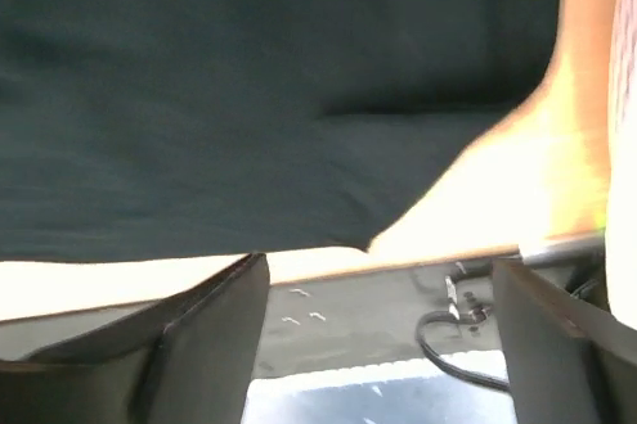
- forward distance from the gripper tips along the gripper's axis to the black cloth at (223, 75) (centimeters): 9
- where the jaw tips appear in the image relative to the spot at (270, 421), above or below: above
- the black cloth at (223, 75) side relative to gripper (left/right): left
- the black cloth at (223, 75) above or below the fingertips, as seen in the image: above
